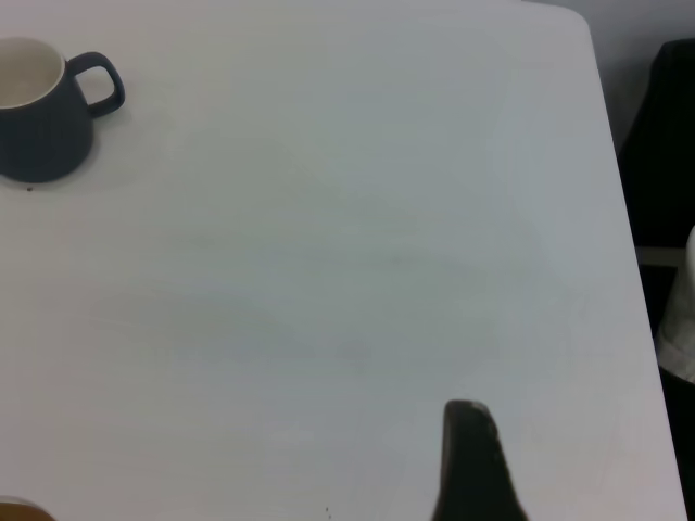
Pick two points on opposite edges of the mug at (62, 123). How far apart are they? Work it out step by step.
Actual size ≈ 9.6 cm
Endpoints: (62, 56), (62, 176)
Size in pixels = 176 - 56 = 120 px
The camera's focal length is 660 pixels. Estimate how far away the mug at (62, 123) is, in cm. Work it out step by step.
Distance from the camera = focal length · actual size / size in pixels = 660 · 9.6 / 120 = 52.8 cm
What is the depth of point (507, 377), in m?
0.49
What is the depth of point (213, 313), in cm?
49.7
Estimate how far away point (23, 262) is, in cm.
50.4
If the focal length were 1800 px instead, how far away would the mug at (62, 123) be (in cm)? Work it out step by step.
Distance from the camera = focal length · actual size / size in pixels = 1800 · 9.6 / 120 = 144.0 cm
